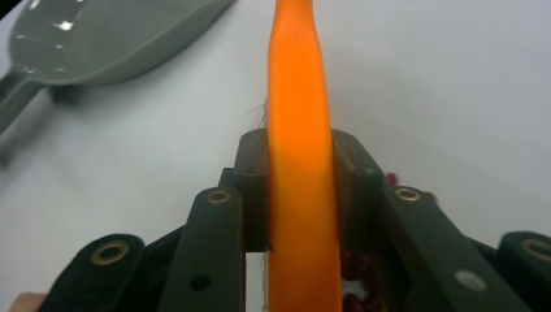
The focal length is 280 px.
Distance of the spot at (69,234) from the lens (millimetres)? 183 mm.
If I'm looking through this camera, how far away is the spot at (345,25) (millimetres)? 186 mm.
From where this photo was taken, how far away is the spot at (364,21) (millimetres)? 183 mm.
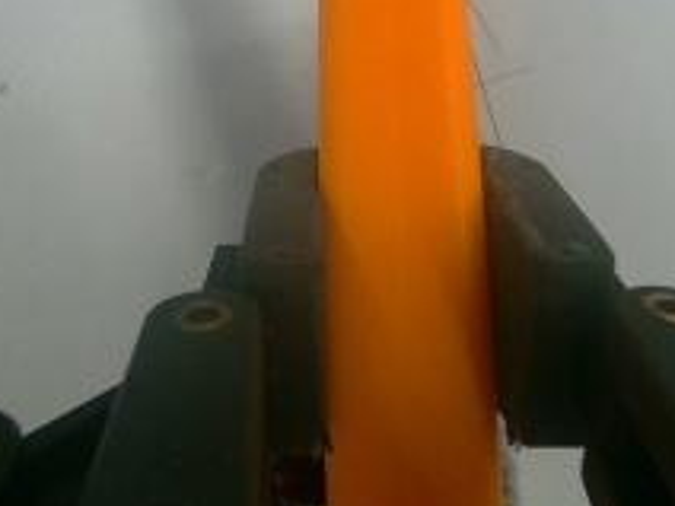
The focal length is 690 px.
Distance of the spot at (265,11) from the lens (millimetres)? 162 mm.
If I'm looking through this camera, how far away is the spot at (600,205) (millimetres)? 167 mm.
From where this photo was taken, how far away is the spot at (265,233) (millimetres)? 83 mm.
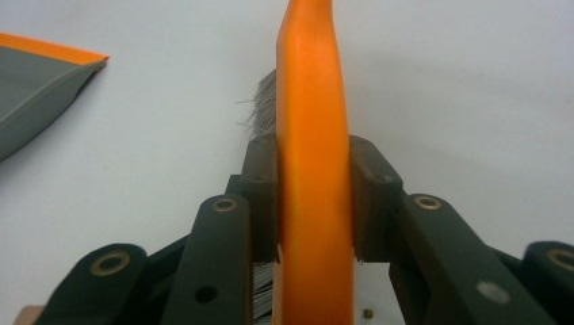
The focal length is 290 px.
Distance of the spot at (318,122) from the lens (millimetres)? 87 mm.
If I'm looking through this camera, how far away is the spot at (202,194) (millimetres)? 157 mm.
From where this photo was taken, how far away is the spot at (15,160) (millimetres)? 187 mm.
